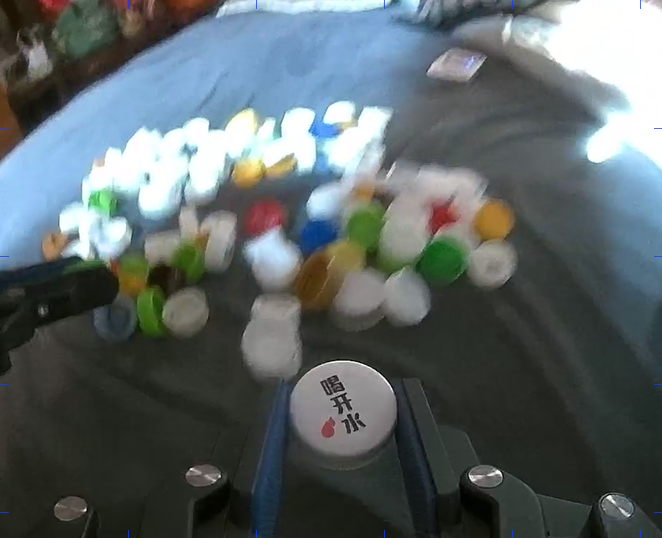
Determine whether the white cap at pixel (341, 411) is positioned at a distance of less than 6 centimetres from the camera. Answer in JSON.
{"estimate": false}
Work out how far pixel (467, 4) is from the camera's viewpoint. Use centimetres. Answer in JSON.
{"estimate_cm": 63.1}
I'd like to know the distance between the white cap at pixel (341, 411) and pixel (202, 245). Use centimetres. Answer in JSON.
{"estimate_cm": 23.0}
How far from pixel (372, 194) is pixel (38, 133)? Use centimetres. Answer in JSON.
{"estimate_cm": 55.1}
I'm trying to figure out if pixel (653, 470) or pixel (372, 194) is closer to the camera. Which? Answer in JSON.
{"estimate": "pixel (653, 470)"}
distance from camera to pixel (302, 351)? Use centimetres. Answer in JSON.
{"estimate_cm": 26.5}
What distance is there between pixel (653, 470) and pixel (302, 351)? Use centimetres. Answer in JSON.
{"estimate_cm": 22.9}
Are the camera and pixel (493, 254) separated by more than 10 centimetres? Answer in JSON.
{"estimate": true}
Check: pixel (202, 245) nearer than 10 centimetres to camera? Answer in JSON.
{"estimate": false}
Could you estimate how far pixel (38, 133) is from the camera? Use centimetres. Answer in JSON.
{"estimate_cm": 55.9}
